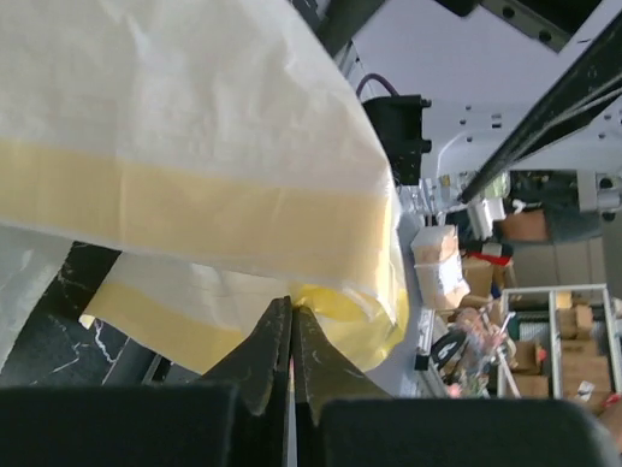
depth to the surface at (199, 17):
135 mm
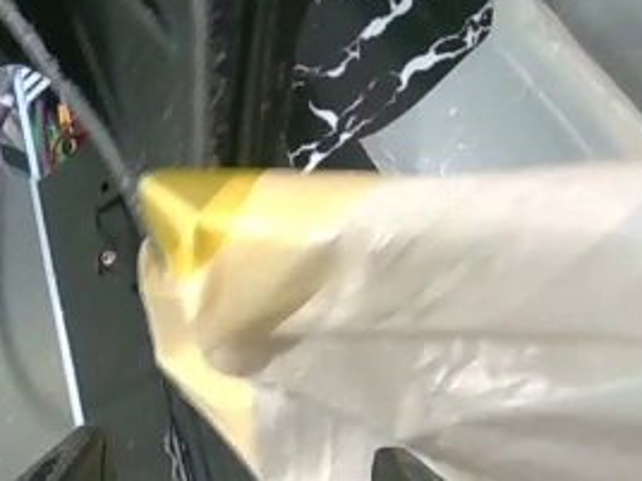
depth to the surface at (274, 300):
136 mm
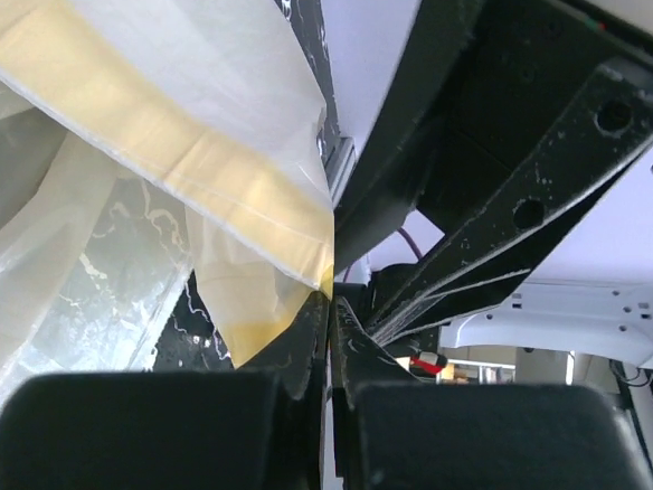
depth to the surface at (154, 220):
242 mm
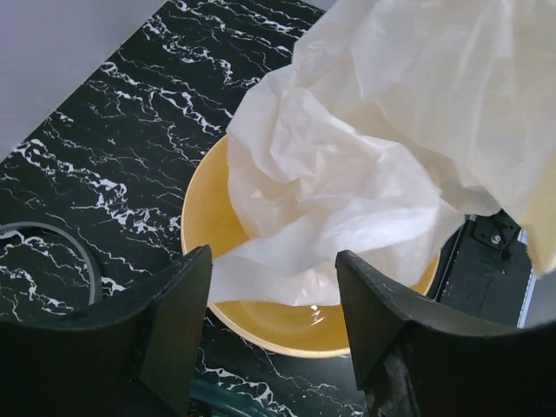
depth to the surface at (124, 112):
623 mm
